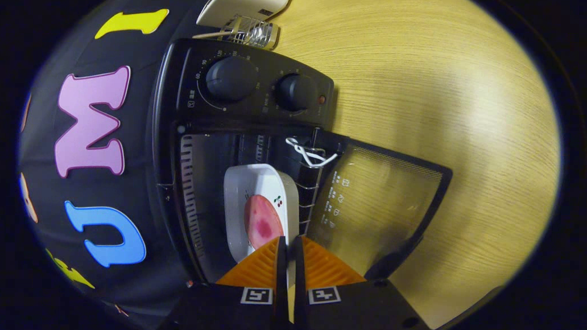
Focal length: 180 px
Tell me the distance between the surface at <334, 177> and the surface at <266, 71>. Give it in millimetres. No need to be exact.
Estimated: 158 millimetres.
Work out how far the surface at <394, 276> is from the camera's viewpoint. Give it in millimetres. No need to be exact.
158 millimetres.
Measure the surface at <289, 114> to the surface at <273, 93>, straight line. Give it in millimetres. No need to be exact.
They're about 27 millimetres apart.
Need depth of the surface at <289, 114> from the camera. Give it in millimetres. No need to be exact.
161 millimetres or so.
